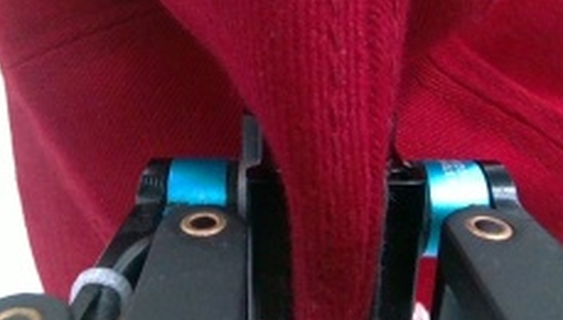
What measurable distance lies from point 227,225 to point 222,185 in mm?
11

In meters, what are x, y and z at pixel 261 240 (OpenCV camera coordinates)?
(-0.003, 0.012, 0.085)

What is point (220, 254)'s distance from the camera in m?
0.069

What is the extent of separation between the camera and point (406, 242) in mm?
86

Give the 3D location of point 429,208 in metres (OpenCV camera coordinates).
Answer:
(0.022, 0.007, 0.083)

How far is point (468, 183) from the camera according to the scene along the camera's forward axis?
0.083m

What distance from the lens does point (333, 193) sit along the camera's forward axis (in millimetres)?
78

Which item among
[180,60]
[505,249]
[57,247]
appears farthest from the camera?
[57,247]

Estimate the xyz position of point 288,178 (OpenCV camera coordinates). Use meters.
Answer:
(0.001, 0.003, 0.079)

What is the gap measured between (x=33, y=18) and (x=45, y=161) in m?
0.039

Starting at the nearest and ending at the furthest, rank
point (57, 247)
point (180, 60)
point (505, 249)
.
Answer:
1. point (505, 249)
2. point (180, 60)
3. point (57, 247)

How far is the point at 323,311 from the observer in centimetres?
8.6

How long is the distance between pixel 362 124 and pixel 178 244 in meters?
0.030

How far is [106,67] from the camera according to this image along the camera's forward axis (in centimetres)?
10.3

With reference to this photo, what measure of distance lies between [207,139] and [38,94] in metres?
0.036

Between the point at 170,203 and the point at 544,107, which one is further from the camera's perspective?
the point at 544,107

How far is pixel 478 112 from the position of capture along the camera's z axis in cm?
11.4

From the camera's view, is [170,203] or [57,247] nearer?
[170,203]

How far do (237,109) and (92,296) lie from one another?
4.8cm

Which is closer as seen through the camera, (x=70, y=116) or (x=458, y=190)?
(x=458, y=190)

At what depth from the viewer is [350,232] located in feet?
0.262

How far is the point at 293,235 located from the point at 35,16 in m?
0.066

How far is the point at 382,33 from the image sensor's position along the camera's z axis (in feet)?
0.238
